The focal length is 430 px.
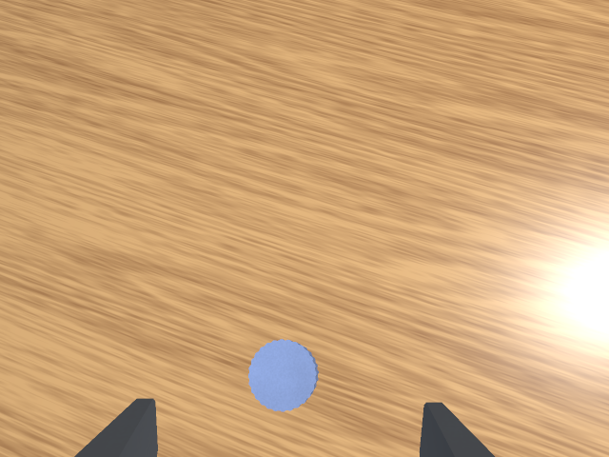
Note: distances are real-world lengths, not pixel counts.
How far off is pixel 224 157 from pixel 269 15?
0.094 meters

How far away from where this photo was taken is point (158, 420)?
0.187 m

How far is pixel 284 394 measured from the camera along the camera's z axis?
0.545ft

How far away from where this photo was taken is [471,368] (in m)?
0.184

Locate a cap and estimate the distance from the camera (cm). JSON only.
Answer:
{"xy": [283, 375], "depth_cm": 16.8}

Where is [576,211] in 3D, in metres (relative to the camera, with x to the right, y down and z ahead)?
(0.129, -0.008, 0.202)

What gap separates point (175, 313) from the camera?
20.1cm

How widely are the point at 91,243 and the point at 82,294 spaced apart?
26mm

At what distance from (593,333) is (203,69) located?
0.235 metres

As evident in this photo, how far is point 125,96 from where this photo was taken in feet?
0.786

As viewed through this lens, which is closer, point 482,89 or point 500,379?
point 500,379

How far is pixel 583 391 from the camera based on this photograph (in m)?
0.179

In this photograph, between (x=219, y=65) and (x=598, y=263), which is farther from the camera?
(x=219, y=65)

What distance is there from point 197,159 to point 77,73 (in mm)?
95

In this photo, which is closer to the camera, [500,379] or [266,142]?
[500,379]

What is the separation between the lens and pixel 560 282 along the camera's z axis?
0.193m

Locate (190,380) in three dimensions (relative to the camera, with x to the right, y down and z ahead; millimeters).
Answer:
(-51, 68, 191)

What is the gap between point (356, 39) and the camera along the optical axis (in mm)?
240
